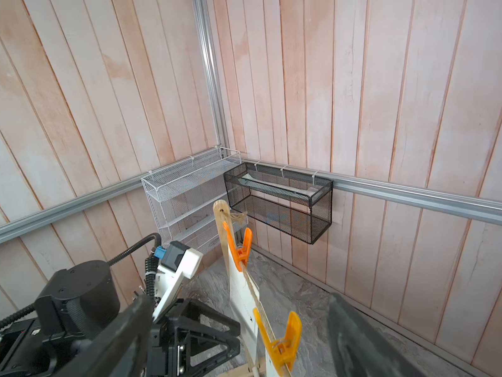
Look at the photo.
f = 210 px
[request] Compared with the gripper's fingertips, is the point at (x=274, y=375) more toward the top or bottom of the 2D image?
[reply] bottom
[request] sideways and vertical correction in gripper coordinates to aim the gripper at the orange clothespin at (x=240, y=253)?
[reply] left by 0.1 centimeters, down by 10.9 centimeters
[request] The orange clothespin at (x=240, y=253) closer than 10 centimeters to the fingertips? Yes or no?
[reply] no
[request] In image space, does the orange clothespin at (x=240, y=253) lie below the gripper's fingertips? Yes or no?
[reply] no
